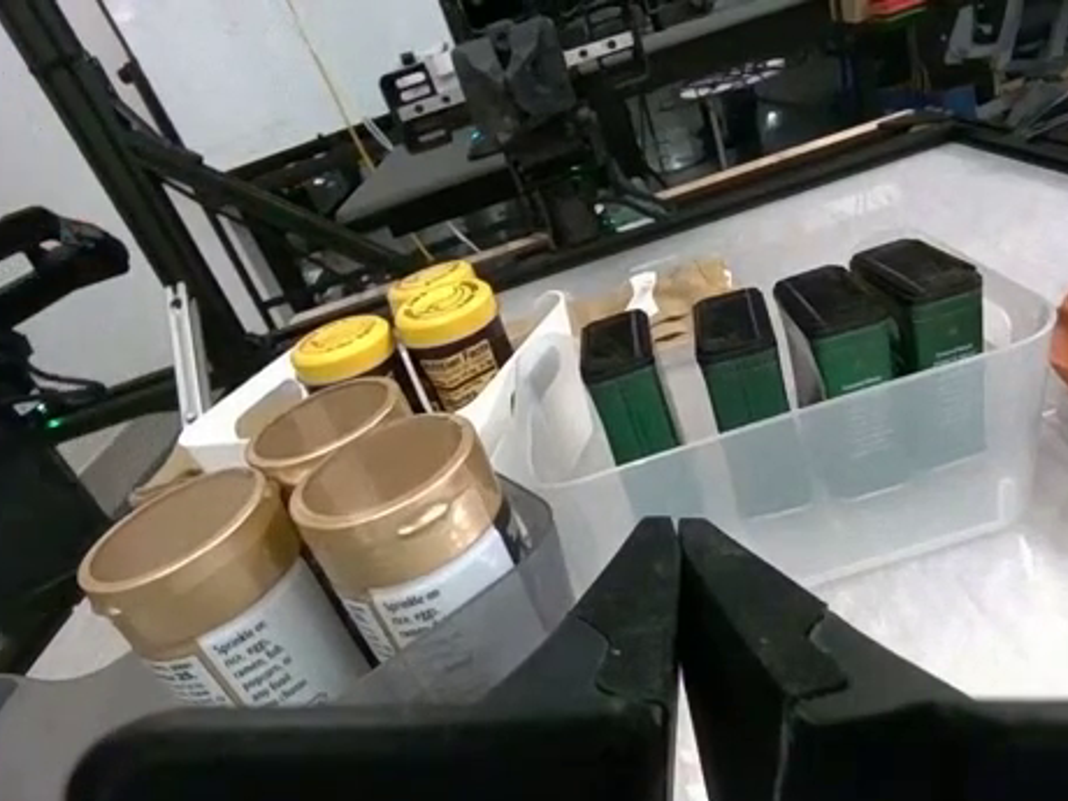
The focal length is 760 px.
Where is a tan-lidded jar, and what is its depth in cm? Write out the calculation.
Pixel: (414, 532)
Edge pixels: (326, 575), (493, 476)
Size in the image = sqrt((493 - 326)**2 + (575 - 476)**2) = 194 px
Physical size ~ 5.5 cm
Distance from the camera = focal length * physical size / size in the image = 760 * 5.5 / 194 = 21.5 cm
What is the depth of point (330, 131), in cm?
319.2
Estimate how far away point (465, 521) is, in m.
0.211
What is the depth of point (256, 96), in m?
3.095
